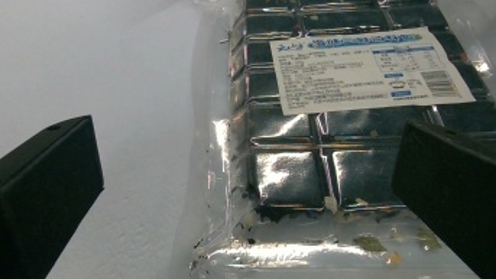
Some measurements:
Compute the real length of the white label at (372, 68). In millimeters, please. close to 92 mm
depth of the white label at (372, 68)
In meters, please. Around 0.165 m.
